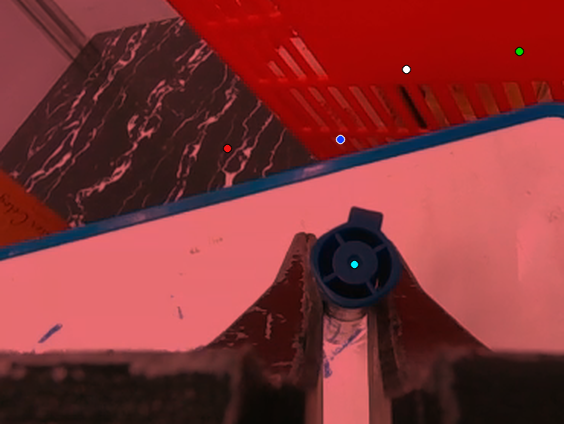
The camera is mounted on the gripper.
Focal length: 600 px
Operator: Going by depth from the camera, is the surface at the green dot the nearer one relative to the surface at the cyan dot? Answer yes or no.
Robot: no
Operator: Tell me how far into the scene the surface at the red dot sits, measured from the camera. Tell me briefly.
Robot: I'd say 55.5 cm.
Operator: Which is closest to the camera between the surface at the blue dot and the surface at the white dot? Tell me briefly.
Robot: The surface at the white dot, by the look of it.
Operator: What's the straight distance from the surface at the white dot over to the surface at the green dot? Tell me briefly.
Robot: They're about 6.3 cm apart.
